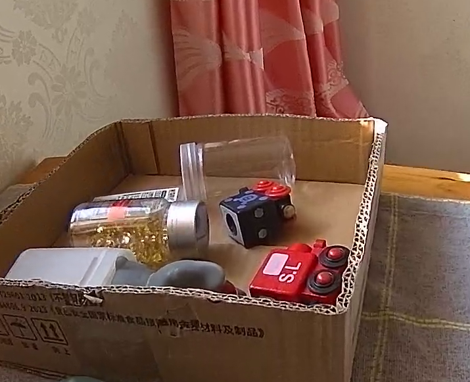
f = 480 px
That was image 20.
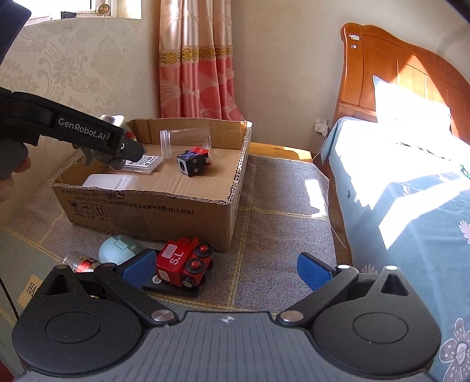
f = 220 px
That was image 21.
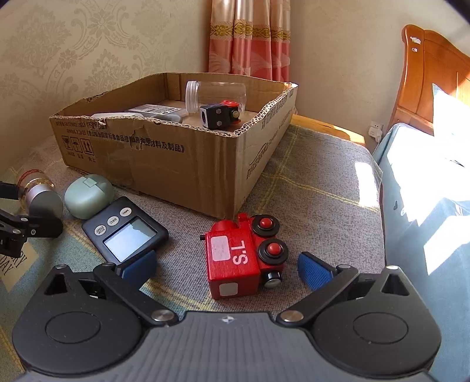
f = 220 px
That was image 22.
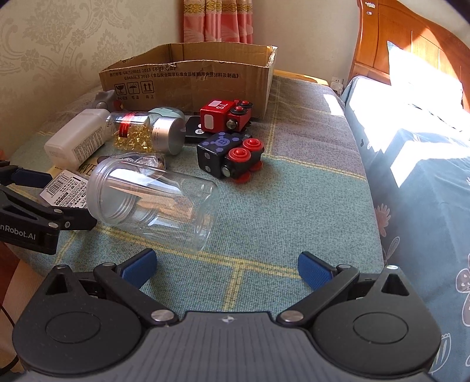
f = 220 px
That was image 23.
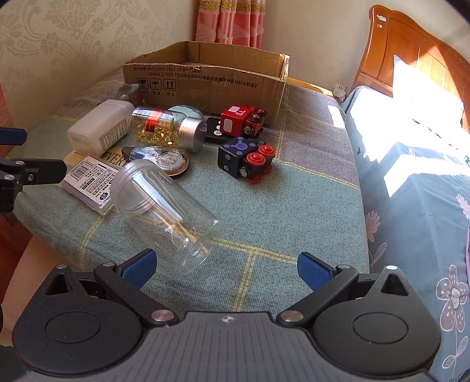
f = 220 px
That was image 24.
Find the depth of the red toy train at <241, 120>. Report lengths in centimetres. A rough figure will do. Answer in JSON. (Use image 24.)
{"estimate_cm": 25}

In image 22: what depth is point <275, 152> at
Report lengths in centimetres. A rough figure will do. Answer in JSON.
{"estimate_cm": 27}

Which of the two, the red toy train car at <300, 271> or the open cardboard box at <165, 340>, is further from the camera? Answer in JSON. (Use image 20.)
{"estimate": "red toy train car"}

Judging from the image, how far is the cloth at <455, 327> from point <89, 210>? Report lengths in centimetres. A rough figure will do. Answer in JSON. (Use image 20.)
{"estimate_cm": 26}

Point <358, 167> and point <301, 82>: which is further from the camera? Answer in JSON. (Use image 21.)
{"estimate": "point <301, 82>"}

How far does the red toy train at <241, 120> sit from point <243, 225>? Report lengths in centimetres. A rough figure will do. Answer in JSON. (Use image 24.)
{"estimate_cm": 13}

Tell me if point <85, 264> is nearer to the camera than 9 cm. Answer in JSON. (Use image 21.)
{"estimate": false}

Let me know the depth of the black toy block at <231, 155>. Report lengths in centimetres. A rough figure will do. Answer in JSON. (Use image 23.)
{"estimate_cm": 18}

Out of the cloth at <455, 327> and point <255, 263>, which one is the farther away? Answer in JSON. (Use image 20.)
{"estimate": "point <255, 263>"}

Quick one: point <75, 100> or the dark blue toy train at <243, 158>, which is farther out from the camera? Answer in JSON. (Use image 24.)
{"estimate": "point <75, 100>"}

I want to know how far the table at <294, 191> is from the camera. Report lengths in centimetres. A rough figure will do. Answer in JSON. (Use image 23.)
{"estimate_cm": 20}

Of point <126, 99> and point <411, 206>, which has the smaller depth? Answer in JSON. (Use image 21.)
{"estimate": "point <411, 206>"}

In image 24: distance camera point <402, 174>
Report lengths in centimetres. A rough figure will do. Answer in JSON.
{"estimate_cm": 53}

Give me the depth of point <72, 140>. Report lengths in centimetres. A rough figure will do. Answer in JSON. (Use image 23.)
{"estimate_cm": 20}

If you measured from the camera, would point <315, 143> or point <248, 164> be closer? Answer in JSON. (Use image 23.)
{"estimate": "point <248, 164>"}

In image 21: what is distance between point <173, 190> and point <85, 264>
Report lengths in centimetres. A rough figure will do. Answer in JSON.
{"estimate_cm": 17}

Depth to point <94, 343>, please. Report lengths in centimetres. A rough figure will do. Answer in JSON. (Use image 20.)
{"estimate_cm": 25}

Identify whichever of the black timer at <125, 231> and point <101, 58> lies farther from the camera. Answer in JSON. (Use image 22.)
{"estimate": "point <101, 58>"}

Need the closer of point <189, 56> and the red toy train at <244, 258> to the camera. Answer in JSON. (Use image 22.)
{"estimate": "red toy train at <244, 258>"}

